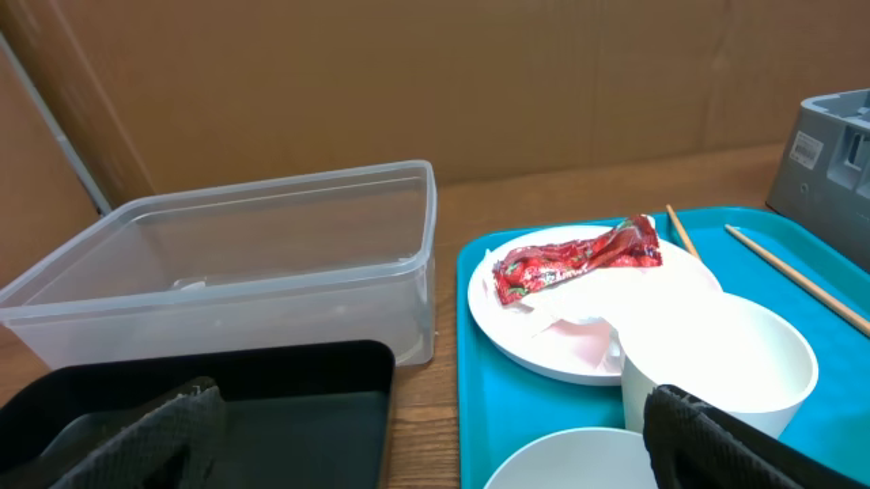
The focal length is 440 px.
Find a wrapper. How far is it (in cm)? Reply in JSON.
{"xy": [578, 258], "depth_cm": 35.5}
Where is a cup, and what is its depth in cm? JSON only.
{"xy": [721, 360], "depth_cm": 19.9}
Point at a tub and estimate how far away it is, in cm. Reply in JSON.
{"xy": [245, 258], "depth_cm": 47.6}
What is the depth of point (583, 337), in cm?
31.1
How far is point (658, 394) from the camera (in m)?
0.091
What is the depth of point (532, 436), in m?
0.269
